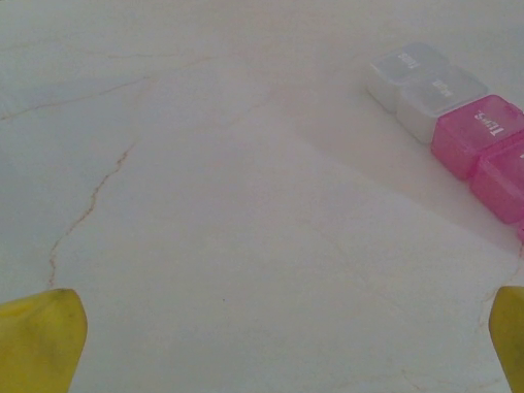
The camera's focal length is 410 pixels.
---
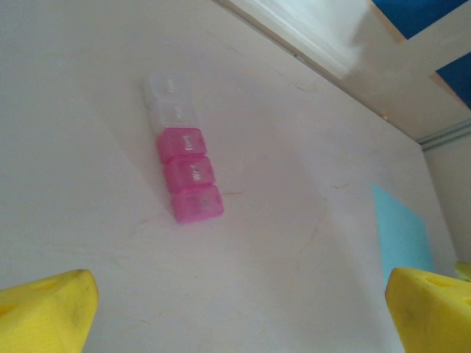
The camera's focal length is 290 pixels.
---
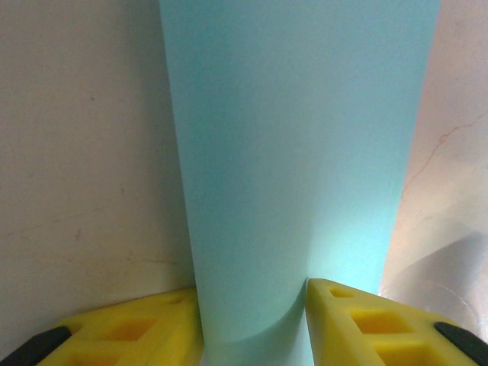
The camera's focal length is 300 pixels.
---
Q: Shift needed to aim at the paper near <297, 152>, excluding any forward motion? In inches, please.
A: right: 0.5, up: 1.7
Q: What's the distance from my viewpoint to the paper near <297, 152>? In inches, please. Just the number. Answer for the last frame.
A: 3.2
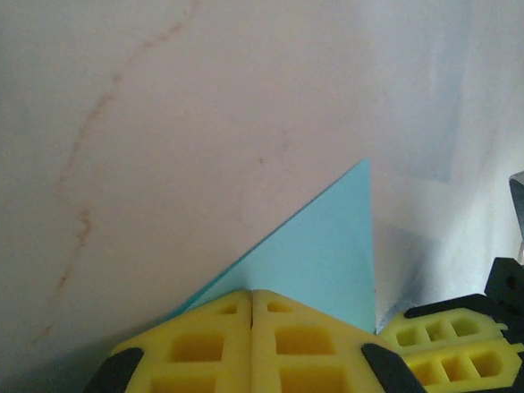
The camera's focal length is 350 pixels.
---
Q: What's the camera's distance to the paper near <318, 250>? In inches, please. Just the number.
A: 4.6
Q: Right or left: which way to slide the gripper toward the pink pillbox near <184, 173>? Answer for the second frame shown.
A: left
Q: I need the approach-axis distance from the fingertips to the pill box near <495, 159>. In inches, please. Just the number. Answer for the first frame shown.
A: 3.5
